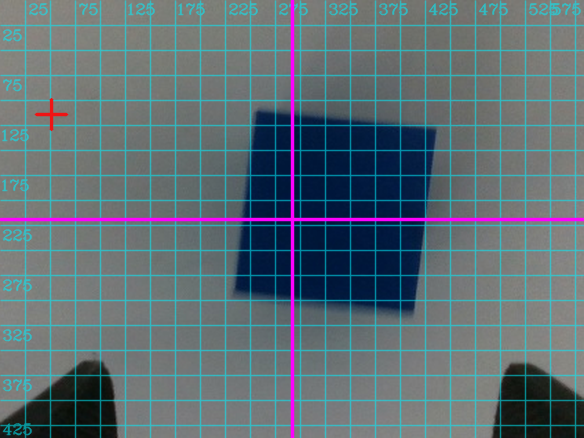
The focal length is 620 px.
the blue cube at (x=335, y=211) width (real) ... 5 cm
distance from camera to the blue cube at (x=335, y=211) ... 17 cm
